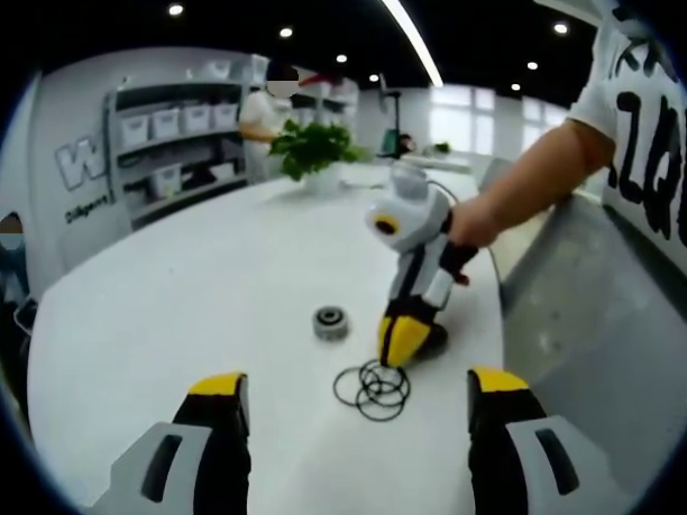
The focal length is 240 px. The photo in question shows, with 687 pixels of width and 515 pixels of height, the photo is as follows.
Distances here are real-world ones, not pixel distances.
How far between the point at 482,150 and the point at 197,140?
5.081 metres

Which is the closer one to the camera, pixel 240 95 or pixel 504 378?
pixel 504 378

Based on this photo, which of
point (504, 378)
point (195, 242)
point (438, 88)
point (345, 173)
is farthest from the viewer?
point (438, 88)

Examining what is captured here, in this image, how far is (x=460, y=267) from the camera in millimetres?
225

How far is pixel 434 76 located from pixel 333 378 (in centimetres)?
545.0

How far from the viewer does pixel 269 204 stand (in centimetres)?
81.7

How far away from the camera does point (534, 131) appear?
10.801 feet

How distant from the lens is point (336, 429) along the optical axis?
0.160m

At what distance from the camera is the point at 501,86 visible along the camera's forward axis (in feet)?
10.761

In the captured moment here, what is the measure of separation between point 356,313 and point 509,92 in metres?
5.819

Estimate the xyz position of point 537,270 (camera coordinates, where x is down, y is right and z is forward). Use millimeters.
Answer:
(17, 278, 261)

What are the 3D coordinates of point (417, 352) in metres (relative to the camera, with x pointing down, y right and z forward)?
(0.101, 0.077, 0.231)

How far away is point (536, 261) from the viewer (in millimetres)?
267

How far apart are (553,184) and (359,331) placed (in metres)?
0.290

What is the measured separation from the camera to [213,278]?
376 millimetres

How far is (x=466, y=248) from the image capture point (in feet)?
0.757

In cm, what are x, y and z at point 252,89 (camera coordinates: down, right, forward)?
(-188.0, -104.2, 204.2)

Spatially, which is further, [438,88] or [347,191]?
[438,88]

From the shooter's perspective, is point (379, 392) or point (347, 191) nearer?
point (379, 392)

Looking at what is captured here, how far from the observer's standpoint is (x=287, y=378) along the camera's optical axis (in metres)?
0.208

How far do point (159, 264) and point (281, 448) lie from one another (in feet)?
1.640

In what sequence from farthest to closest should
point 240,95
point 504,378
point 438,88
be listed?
point 438,88
point 240,95
point 504,378

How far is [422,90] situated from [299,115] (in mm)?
3208
